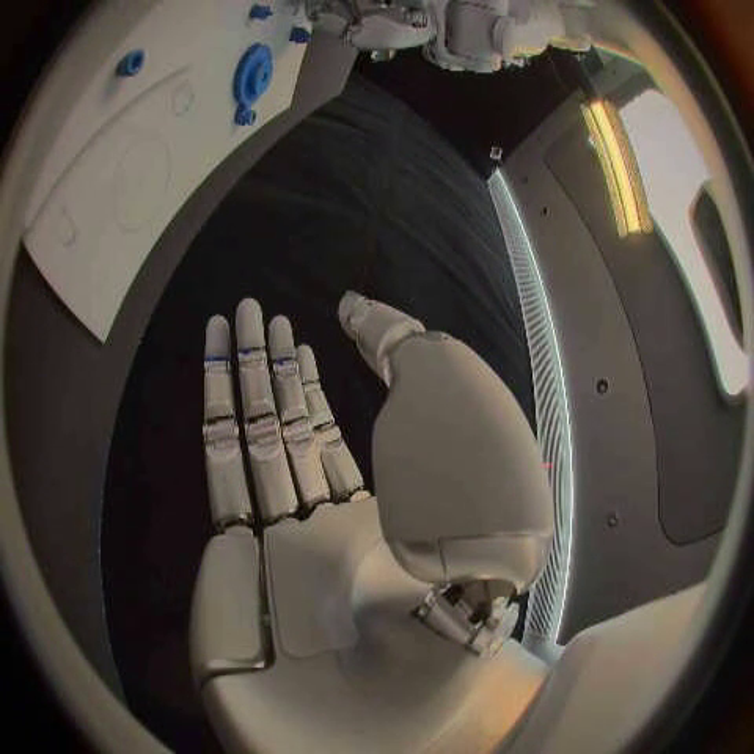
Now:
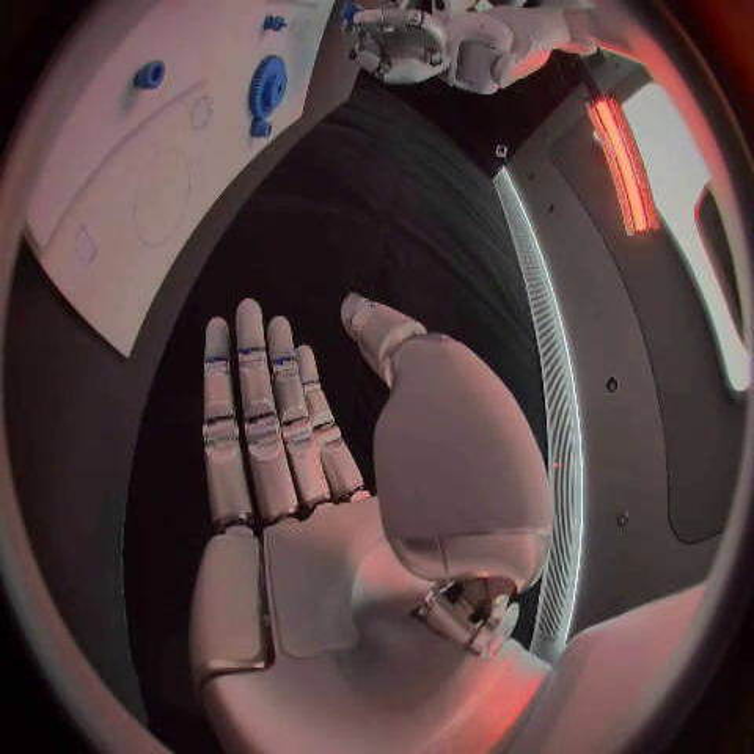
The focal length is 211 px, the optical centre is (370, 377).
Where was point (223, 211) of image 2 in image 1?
[206, 198]
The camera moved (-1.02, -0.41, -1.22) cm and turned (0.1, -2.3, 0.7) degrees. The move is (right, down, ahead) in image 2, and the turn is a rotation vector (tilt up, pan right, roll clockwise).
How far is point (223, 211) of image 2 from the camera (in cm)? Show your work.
In image 1: (206, 198)
Lens distortion: too large to triangulate
Estimated depth: about 19.1 cm
